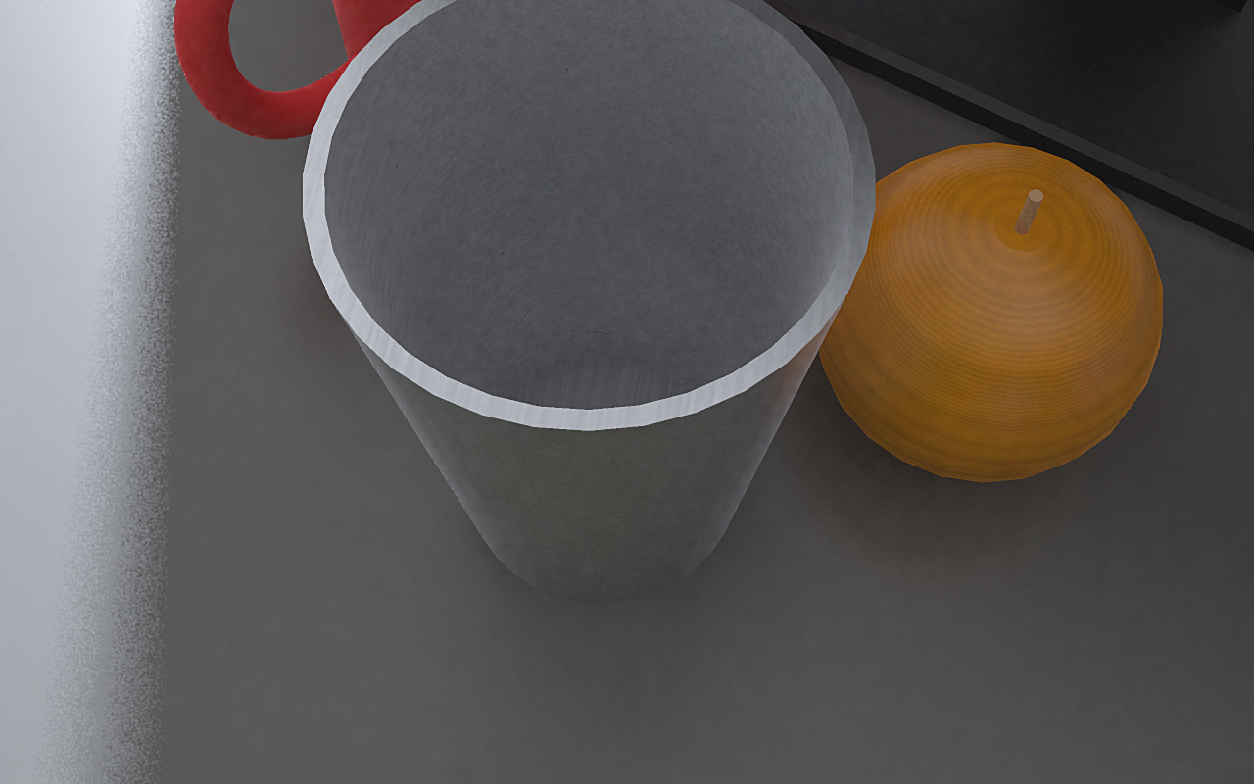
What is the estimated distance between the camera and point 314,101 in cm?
30.5

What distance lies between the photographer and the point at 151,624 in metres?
0.283

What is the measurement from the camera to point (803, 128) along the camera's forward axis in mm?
218

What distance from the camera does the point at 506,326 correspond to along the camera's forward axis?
0.283 meters

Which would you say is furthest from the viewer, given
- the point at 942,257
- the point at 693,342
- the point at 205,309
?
the point at 205,309

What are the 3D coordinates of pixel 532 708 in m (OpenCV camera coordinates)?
(-0.018, 0.060, 0.275)

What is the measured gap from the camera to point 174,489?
29.5 centimetres

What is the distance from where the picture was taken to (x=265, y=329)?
31.2cm

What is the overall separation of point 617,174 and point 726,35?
4.3cm

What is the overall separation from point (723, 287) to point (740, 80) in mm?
50

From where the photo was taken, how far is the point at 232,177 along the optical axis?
1.081 feet

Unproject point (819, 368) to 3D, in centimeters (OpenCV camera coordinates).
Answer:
(4.1, -0.5, 30.7)

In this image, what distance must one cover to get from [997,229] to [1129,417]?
7.3 centimetres

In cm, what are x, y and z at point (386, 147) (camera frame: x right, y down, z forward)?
(-3.7, -3.8, 22.2)

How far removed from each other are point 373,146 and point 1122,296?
0.430 ft

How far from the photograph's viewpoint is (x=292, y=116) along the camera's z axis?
301 millimetres

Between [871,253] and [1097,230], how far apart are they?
0.129 feet

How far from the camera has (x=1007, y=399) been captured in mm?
251

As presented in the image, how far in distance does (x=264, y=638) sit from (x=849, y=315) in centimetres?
12.9

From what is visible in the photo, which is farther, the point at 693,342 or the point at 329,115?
the point at 693,342

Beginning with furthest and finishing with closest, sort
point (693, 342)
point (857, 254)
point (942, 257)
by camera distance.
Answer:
point (693, 342) > point (942, 257) > point (857, 254)

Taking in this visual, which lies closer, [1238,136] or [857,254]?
[857,254]
